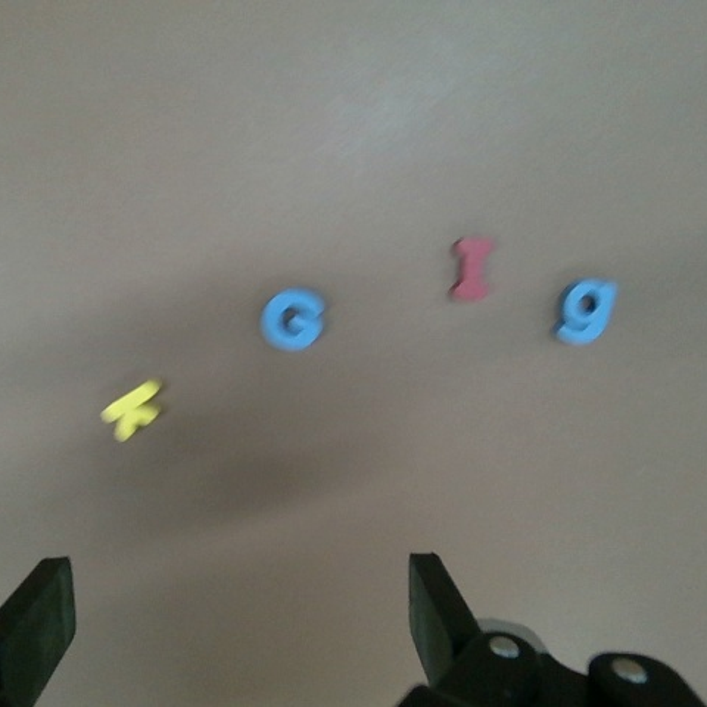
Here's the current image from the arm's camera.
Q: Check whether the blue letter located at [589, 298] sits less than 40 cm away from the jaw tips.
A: yes
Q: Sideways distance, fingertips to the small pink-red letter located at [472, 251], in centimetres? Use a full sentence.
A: The off-center distance of the small pink-red letter located at [472, 251] from the gripper centerline is 11.0 cm right.
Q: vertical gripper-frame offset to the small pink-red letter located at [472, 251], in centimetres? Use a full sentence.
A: In the gripper frame, the vertical correction needed to align with the small pink-red letter located at [472, 251] is 9.8 cm up.
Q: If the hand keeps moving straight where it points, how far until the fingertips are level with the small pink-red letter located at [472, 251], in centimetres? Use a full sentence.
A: The approach depth from the fingertips to the small pink-red letter located at [472, 251] is about 13.8 cm.
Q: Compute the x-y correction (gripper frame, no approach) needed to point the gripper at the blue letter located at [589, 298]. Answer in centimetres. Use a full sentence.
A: The in-plane displacement from the gripper axis to the blue letter located at [589, 298] amounts to 17.5 cm right and 7.4 cm up.
